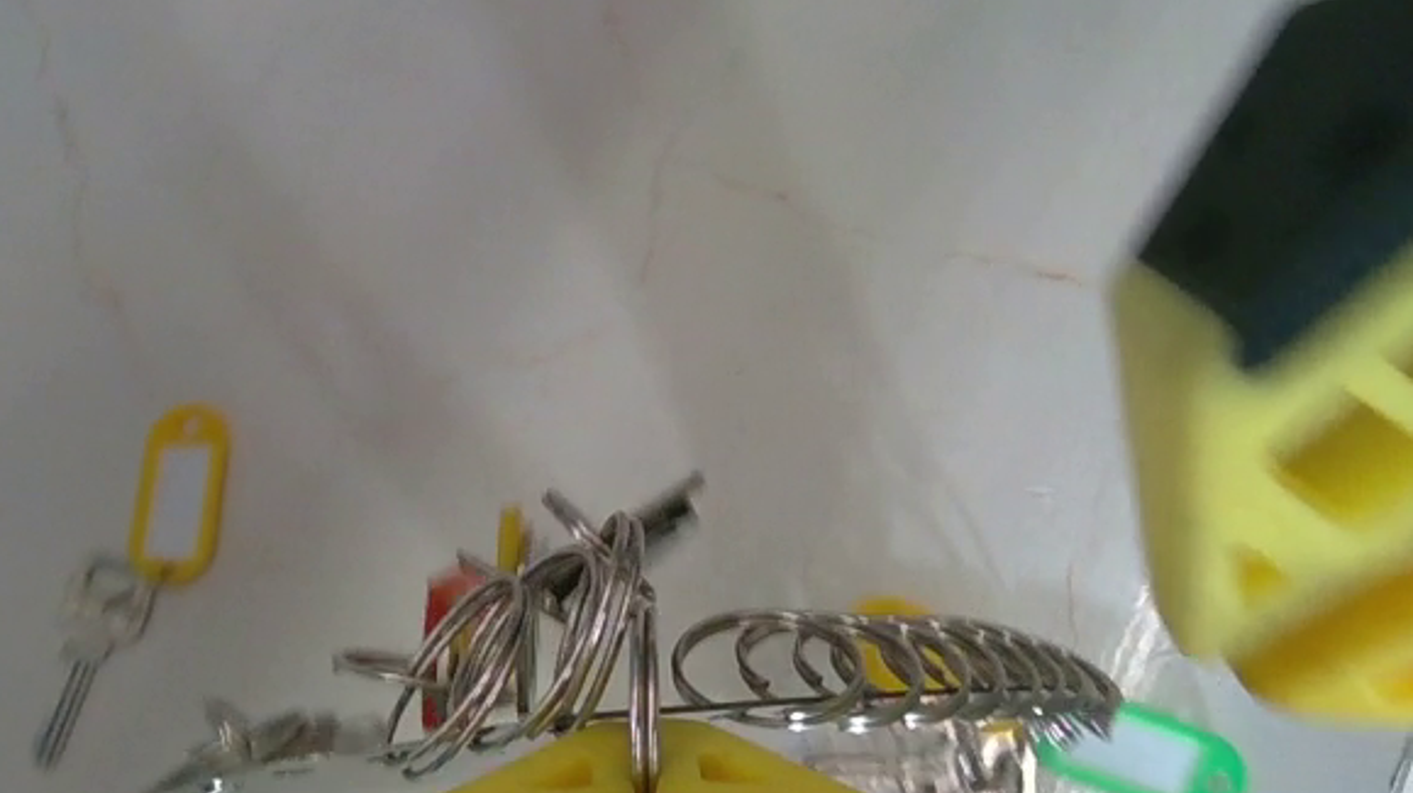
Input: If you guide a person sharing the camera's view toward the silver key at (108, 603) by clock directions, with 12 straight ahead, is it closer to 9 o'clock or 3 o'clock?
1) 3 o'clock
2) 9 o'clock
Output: 2
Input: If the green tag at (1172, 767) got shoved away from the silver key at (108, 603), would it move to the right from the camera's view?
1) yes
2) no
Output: 1
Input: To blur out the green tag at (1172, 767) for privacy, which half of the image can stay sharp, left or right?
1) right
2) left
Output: 2
